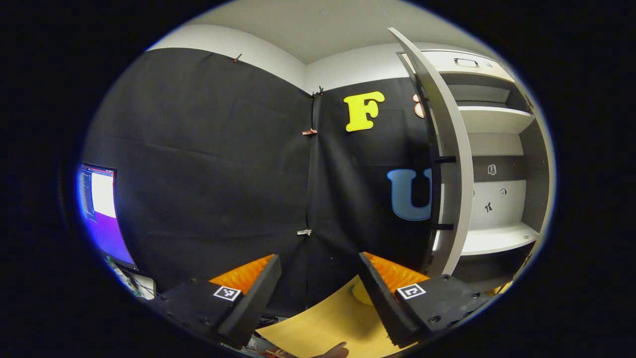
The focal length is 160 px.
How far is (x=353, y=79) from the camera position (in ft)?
4.51

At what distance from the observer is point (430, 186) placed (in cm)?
75.9

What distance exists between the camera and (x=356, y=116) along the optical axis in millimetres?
1037

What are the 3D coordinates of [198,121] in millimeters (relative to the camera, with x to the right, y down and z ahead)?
(-494, -279, 480)

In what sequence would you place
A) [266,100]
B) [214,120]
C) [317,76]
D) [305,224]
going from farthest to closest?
[317,76] > [305,224] > [266,100] > [214,120]

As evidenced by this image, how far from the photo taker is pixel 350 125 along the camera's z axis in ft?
3.48

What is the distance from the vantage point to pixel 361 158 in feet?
3.33

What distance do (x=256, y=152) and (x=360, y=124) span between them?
73.3cm

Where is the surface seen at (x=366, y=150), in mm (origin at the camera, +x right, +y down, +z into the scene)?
(333, -227, 1000)

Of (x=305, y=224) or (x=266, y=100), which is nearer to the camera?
(x=266, y=100)

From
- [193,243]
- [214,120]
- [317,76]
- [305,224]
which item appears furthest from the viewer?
[317,76]

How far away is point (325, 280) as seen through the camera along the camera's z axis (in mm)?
1025

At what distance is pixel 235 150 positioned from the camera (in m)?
0.64

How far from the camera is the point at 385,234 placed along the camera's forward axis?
90.7 centimetres

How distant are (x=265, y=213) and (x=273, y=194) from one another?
118mm

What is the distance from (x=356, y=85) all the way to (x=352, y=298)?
61.66 inches

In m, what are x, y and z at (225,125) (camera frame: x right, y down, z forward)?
(-0.412, -0.286, 0.595)

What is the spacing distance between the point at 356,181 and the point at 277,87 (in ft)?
2.90

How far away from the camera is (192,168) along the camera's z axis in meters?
0.48

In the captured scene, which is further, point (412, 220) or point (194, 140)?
point (412, 220)

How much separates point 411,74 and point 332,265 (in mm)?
1340

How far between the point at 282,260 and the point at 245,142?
29.71 inches

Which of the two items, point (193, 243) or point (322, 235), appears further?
point (322, 235)
